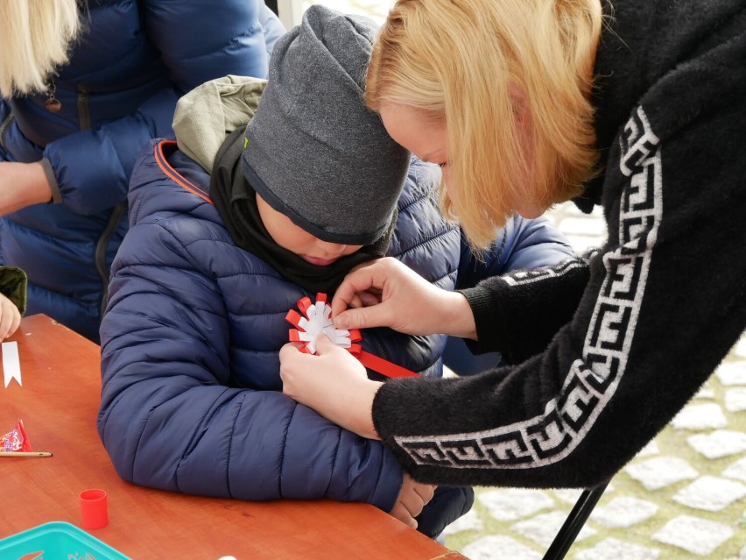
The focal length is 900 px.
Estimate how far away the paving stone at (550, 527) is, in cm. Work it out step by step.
Edge pixels: (511, 527), (595, 533)
Actual size ~ 26.4 cm
Size in pixels = sqrt((595 - 511)**2 + (533 - 527)**2) = 84 px
Depth = focal length * actual size / size in pixels = 900 * 26.4 / 84 = 282.9 cm
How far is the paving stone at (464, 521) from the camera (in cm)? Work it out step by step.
Edge pixels: (441, 536), (476, 511)
Actual size ~ 13.6 cm
Size in pixels = sqrt((476 - 441)**2 + (536 - 511)**2) = 43 px
Depth = focal length * actual size / size in pixels = 900 * 13.6 / 43 = 284.7 cm
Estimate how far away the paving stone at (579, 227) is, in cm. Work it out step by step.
Edge pixels: (559, 225), (605, 229)
Actual size ~ 22.5 cm
Size in pixels = sqrt((605 - 559)**2 + (229 - 225)**2) = 46 px
Depth = focal length * actual size / size in pixels = 900 * 22.5 / 46 = 440.2 cm
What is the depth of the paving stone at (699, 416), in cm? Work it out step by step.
Edge pixels: (671, 423), (725, 417)
Actual size ~ 20.2 cm
Size in pixels = sqrt((725 - 671)**2 + (423 - 417)**2) = 54 px
Depth = focal length * actual size / size in pixels = 900 * 20.2 / 54 = 336.7 cm
